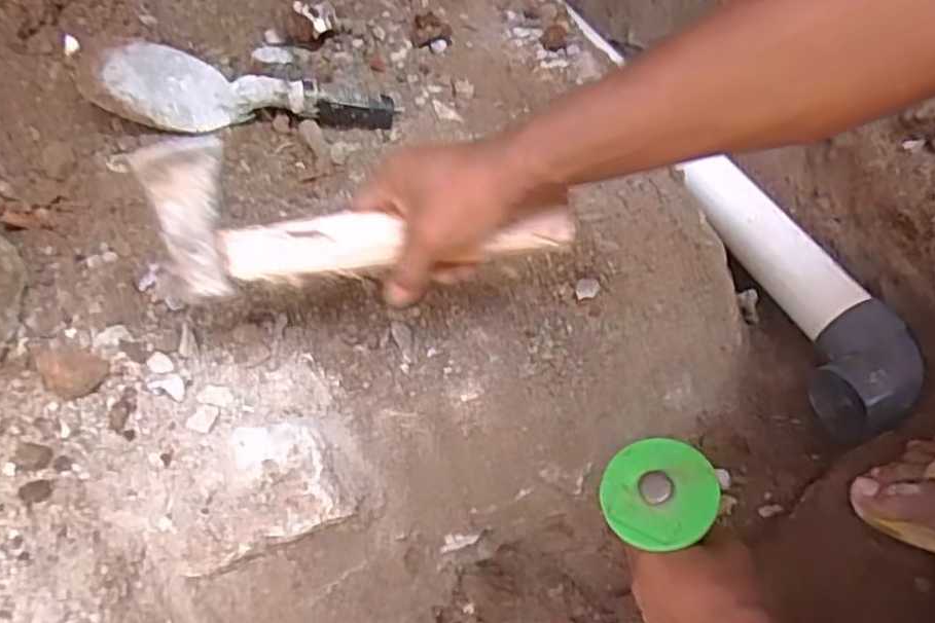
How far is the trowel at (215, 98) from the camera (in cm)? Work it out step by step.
Opposite edges: (81, 56), (390, 128)
Real size ≈ 28.0 cm
Apparent size = √((390 − 81)² + (128 − 56)²) = 317 px
Focal length ≈ 710 px
Depth = focal length × real size ÷ apparent size = 710 × 28.0 ÷ 317 = 62.7 cm
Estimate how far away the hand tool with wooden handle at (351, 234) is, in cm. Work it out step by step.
Opposite edges: (167, 271), (572, 211)
Real size ≈ 27.6 cm
Apparent size = √((572 − 167)² + (271 − 211)²) = 409 px
Depth = focal length × real size ÷ apparent size = 710 × 27.6 ÷ 409 = 47.9 cm
